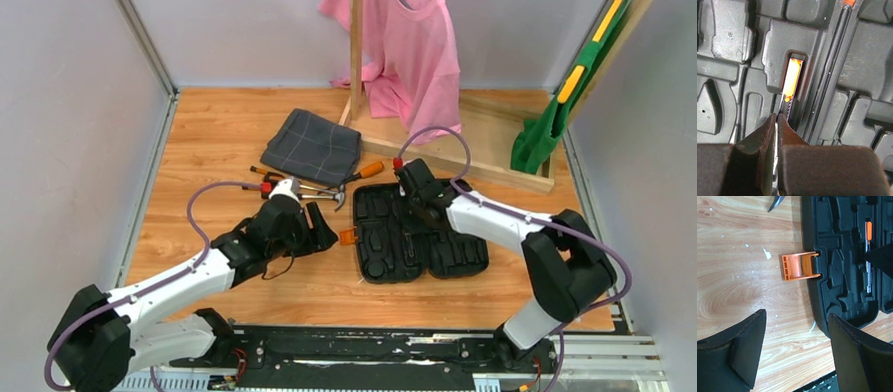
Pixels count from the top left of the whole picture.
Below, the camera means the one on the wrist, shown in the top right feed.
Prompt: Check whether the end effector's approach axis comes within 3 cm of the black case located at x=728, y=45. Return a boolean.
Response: false

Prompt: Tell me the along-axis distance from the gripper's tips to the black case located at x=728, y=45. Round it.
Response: 1 in

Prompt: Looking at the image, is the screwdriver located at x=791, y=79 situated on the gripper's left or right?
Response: right

